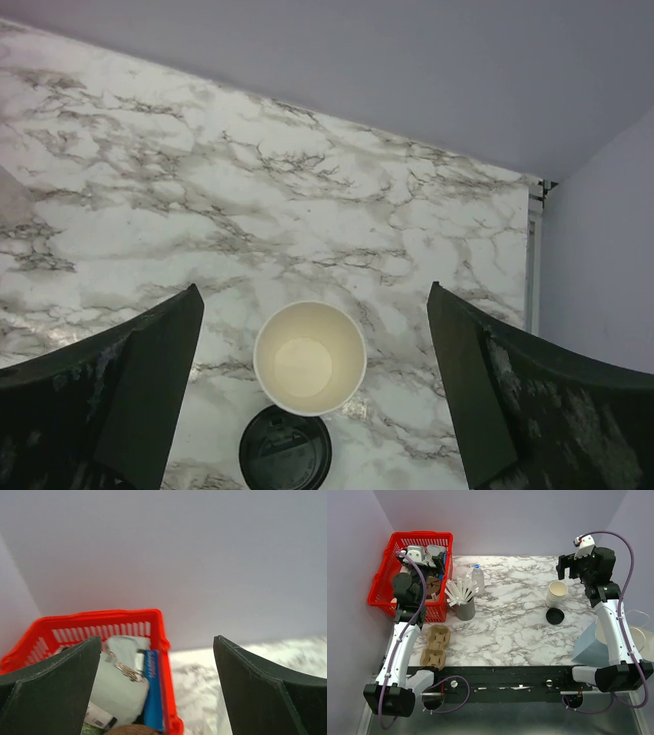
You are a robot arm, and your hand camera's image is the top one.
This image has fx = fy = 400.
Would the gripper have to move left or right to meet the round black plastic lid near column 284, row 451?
left
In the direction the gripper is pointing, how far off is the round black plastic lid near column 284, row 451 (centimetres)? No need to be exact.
2 cm
